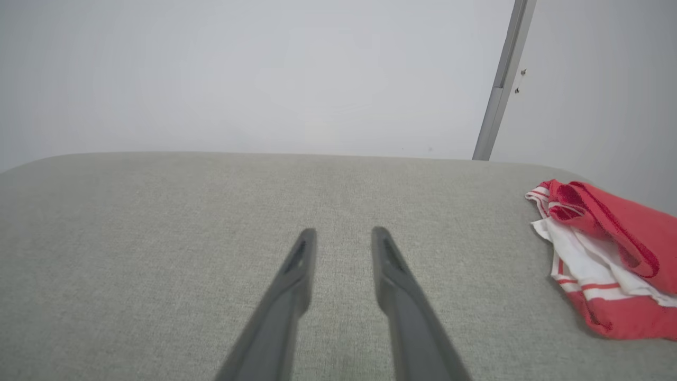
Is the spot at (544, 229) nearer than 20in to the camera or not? Yes
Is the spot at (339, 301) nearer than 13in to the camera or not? Yes
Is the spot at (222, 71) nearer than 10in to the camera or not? No
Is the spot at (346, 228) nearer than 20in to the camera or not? Yes
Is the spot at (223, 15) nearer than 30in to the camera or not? Yes
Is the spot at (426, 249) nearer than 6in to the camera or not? No
